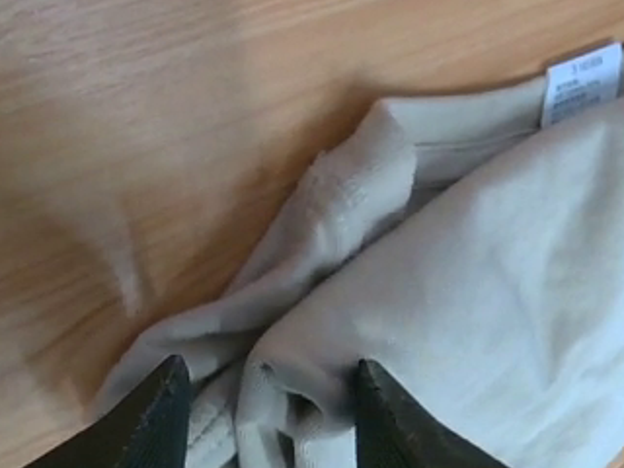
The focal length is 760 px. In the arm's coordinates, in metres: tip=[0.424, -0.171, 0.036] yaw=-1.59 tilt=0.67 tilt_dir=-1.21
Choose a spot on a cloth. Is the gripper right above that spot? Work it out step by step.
Cloth: pixel (539, 275)
Going straight down, the gripper lands at: (270, 385)
Error right in the image ≈ 0.085 m
Error up in the image ≈ -0.009 m (measured in the arm's xy plane; from this camera angle, the point appears above the landing spot)
Image right, in the arm's axes = (cos(yaw), sin(yaw)) = (cos(-1.59), sin(-1.59)) = (-0.019, -1.000)
Image up, in the arm's axes = (-sin(yaw), cos(yaw)) = (1.000, -0.019)
Move = error right × image right + error up × image up = 0.085 × (-0.019, -1.000) + (-0.009) × (1.000, -0.019) = (-0.011, -0.085) m
New position = tip + move = (0.424, -0.171) + (-0.011, -0.085) = (0.413, -0.256) m
Length of the move = √((-0.011)² + (-0.085)²) = 0.086 m
Lined up (within 0.02 m)? 0.086 ≥ 0.02, so no
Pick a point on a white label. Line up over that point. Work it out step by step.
White label: pixel (585, 80)
Going straight down, the gripper lands at: (270, 385)
Error right in the image ≈ 0.116 m
Error up in the image ≈ 0.030 m
Image right, in the arm's axes = (cos(yaw), sin(yaw)) = (cos(-1.59), sin(-1.59)) = (-0.019, -1.000)
Image up, in the arm's axes = (-sin(yaw), cos(yaw)) = (1.000, -0.019)
Move = error right × image right + error up × image up = 0.116 × (-0.019, -1.000) + 0.030 × (1.000, -0.019) = (0.028, -0.117) m
New position = tip + move = (0.424, -0.171) + (0.028, -0.117) = (0.452, -0.288) m
Length of the move = √(0.028² + (-0.117)²) = 0.120 m
Lined up to begin with (within 0.02 m)? 0.120 ≥ 0.02, so no
